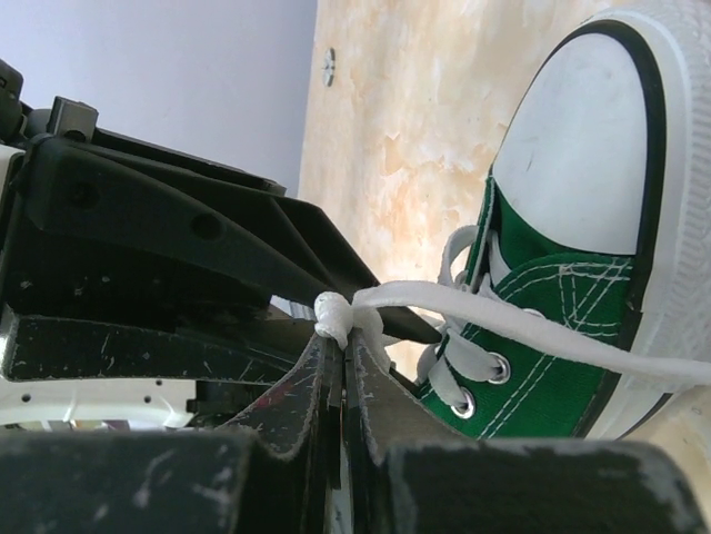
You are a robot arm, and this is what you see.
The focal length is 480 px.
In the left-right direction, the shoe at (616, 239) is displaced from the claw by 6.5 centimeters right.
